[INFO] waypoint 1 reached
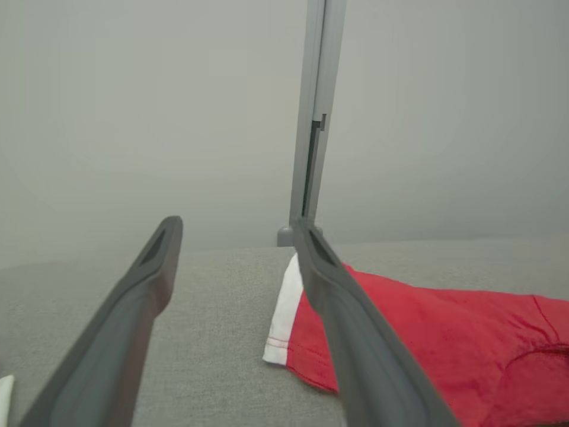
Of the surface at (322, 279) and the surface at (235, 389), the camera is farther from the surface at (235, 389).
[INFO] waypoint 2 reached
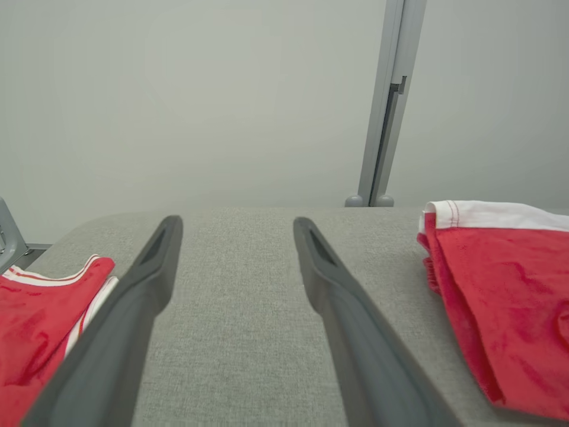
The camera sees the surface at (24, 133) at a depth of 597mm.
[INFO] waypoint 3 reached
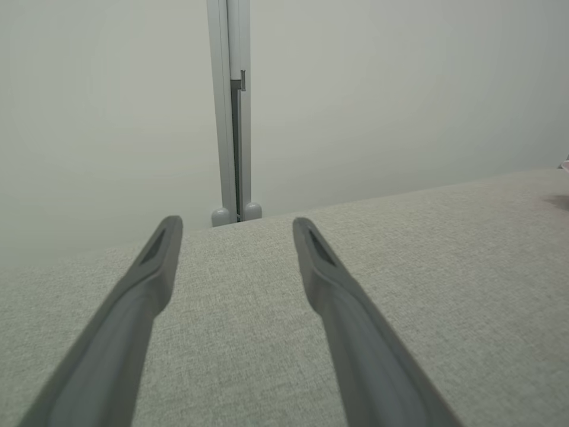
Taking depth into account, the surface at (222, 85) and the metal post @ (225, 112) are 47mm apart.
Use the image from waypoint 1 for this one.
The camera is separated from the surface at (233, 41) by 496mm.
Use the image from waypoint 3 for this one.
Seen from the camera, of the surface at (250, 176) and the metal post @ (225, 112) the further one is the surface at (250, 176).
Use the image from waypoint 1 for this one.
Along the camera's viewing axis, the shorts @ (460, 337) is 211mm out.
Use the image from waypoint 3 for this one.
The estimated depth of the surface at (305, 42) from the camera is 501mm.
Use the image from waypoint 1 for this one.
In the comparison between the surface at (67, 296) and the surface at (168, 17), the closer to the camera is the surface at (67, 296).
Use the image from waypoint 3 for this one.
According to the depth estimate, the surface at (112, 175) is 470mm from the camera.
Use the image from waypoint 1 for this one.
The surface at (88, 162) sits 534mm from the camera.
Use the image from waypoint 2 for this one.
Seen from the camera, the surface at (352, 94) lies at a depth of 589mm.
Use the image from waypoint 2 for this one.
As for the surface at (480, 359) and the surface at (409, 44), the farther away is the surface at (409, 44).
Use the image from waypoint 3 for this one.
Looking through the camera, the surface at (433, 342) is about 179mm away.
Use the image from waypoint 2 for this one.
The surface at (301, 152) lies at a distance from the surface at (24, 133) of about 654mm.
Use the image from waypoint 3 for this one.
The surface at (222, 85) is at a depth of 480mm.
